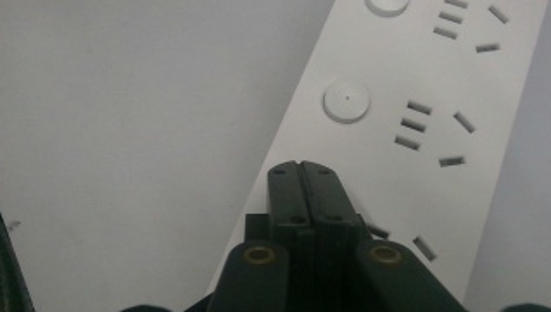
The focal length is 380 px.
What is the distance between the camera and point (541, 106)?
15.9 cm

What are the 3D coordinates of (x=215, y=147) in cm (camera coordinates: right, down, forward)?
(-2.5, -0.3, 15.3)

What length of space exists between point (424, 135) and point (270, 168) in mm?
53

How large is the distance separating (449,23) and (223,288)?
0.120 m

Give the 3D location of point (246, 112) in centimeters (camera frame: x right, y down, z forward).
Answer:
(-1.2, -1.8, 15.8)

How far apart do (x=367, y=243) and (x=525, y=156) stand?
0.114m

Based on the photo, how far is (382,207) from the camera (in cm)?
11.4

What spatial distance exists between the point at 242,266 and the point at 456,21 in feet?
0.382

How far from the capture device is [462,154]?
119mm

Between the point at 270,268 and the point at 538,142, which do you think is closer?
the point at 270,268

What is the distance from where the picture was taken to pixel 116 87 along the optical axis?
6.34 inches

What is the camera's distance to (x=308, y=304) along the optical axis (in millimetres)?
76

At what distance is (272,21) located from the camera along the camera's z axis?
0.171 meters

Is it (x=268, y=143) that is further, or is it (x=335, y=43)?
(x=268, y=143)

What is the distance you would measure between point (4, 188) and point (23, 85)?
47mm

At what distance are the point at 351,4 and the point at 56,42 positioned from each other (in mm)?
131

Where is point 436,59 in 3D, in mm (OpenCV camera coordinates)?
(53, -32, 129)

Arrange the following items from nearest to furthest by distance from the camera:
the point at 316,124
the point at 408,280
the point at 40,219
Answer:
1. the point at 408,280
2. the point at 316,124
3. the point at 40,219

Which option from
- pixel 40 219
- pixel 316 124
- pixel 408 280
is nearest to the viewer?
pixel 408 280

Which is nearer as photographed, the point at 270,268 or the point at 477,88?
the point at 270,268

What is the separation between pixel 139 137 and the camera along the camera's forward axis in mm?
154

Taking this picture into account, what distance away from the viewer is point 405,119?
0.123 metres

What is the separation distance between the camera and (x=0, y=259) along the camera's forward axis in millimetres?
185
